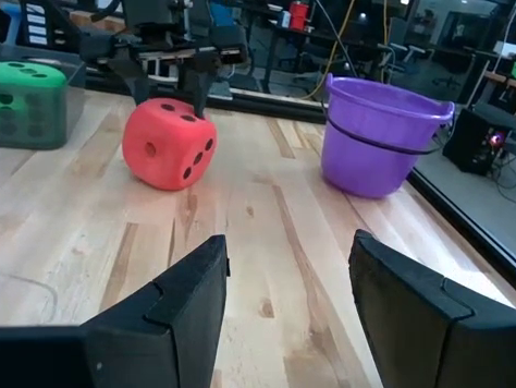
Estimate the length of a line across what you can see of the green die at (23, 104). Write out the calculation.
Real size ≈ 10.2 cm
Edge pixels: (23, 62), (23, 146)
Size in pixels = 146 - 62 = 84 px
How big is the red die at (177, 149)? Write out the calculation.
Real size ≈ 10.2 cm
Edge pixels: (128, 119), (206, 167)
Size in pixels = sqrt((206 - 128)^2 + (167 - 119)^2) = 92 px
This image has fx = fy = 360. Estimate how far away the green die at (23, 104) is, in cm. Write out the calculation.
Distance from the camera = focal length * real size / size in pixels = 360 * 10.2 / 84 = 43.7 cm
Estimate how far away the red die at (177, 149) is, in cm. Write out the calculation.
Distance from the camera = focal length * real size / size in pixels = 360 * 10.2 / 92 = 39.9 cm
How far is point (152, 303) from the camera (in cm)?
6.5
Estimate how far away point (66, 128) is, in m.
0.447
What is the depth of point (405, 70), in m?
4.514
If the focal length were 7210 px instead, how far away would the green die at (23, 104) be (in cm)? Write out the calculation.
Distance from the camera = focal length * real size / size in pixels = 7210 * 10.2 / 84 = 875.5 cm
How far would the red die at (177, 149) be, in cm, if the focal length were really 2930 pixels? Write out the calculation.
Distance from the camera = focal length * real size / size in pixels = 2930 * 10.2 / 92 = 324.8 cm
